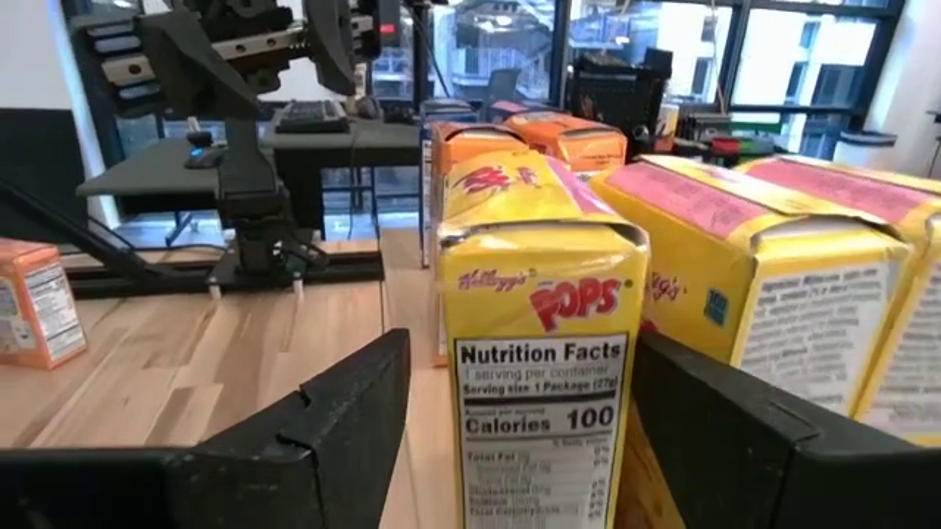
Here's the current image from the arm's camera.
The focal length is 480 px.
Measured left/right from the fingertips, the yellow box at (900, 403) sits 0.10 metres to the right.
